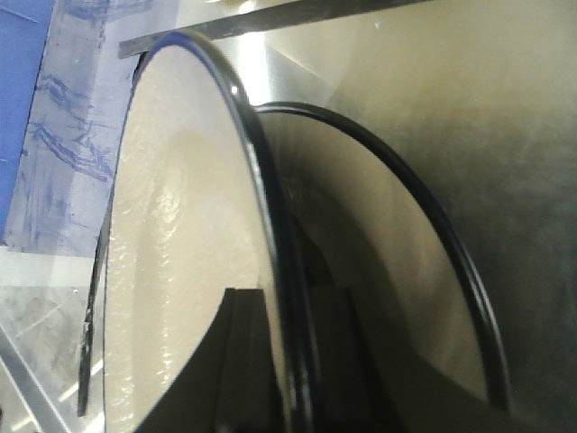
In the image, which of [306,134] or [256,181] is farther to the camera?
[306,134]

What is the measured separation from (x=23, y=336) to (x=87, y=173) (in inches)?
7.91

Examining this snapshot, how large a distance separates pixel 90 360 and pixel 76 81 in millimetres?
320

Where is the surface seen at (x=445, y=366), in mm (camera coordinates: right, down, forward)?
(49, 51, 140)

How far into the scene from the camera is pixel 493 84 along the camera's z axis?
6.98 inches

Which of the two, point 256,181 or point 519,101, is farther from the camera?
point 519,101

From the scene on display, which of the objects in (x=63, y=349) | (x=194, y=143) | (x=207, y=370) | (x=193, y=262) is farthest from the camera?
(x=63, y=349)

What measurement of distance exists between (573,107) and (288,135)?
0.359ft

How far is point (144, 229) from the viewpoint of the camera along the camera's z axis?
24.2cm

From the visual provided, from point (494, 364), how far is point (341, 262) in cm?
7.4

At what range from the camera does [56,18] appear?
609 millimetres

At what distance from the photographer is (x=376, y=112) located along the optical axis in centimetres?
21.2

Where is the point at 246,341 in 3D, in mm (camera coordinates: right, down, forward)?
(-8, 28, 90)

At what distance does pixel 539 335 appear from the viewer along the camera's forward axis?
0.498 feet

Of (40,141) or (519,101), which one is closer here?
(519,101)

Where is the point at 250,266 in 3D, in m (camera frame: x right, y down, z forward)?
(-0.015, 0.025, 0.177)

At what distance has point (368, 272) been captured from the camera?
0.567 ft

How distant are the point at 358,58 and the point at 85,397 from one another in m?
0.354

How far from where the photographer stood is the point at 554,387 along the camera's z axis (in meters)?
0.145

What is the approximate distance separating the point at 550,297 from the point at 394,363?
101 mm

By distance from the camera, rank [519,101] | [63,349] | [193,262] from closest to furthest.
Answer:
[519,101] < [193,262] < [63,349]

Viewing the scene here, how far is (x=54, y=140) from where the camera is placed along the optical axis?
540 mm

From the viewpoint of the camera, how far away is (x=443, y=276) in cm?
14.1
